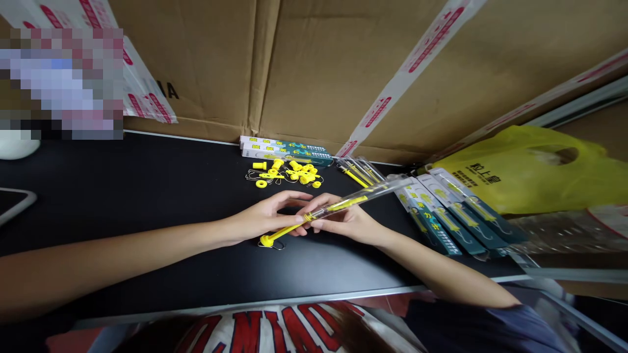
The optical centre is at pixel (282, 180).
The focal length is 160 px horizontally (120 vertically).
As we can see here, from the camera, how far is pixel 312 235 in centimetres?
29.9

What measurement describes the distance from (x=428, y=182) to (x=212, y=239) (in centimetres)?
51.5

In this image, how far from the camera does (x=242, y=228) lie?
193mm

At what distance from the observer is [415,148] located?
1.490 ft

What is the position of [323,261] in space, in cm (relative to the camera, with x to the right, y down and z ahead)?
(8.0, 20.8, 31.1)

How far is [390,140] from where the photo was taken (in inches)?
16.62

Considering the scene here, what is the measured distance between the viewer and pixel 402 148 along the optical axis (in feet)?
1.494

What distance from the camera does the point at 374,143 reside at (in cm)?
42.8

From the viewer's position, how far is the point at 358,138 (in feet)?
1.334

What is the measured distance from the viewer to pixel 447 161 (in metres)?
0.423

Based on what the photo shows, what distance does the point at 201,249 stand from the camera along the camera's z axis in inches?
7.37

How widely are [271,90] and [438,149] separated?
522 mm

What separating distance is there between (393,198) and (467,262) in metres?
0.208

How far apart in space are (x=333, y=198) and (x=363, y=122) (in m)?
0.274

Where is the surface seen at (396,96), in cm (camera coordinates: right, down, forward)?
(22.2, -21.4, 31.1)

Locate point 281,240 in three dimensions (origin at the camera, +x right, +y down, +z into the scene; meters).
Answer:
(-0.001, 0.136, 0.271)

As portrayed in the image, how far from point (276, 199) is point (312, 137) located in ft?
0.864
